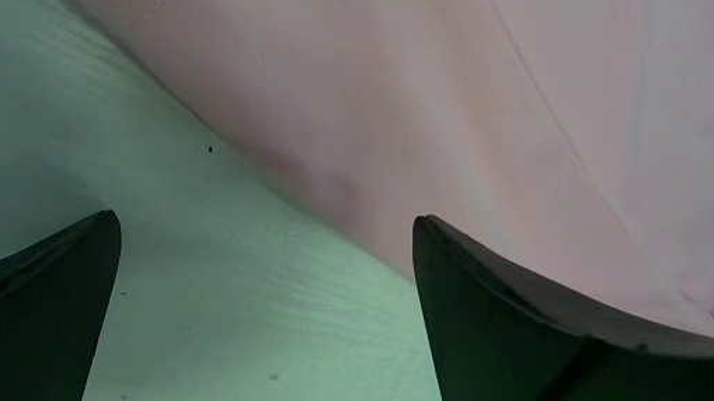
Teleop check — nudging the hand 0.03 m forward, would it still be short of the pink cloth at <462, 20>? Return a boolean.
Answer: true
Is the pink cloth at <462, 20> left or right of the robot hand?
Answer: right
